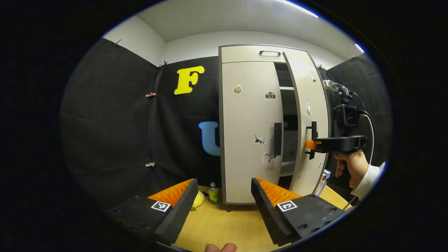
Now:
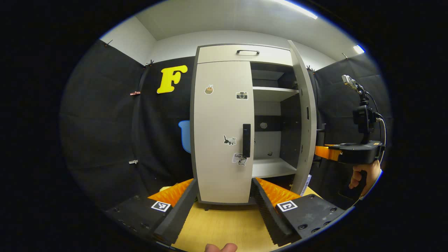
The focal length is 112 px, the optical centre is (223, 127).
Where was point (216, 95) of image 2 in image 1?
[244, 95]
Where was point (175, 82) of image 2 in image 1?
[193, 82]
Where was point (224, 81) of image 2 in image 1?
[251, 80]
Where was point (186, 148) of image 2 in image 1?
[207, 150]
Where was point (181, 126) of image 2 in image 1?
[202, 127]
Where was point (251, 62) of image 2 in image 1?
[275, 63]
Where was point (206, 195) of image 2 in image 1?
[232, 195]
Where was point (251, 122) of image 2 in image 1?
[281, 121]
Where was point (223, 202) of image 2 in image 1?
[248, 202]
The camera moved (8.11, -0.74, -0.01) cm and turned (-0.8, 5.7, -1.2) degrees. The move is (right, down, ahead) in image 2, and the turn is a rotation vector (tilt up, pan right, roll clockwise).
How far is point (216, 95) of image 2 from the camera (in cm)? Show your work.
In image 1: (244, 95)
Lens distortion: too large to triangulate
Depth: about 45.4 cm
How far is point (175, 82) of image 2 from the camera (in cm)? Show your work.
In image 1: (193, 82)
Lens distortion: too large to triangulate
Depth: about 84.0 cm
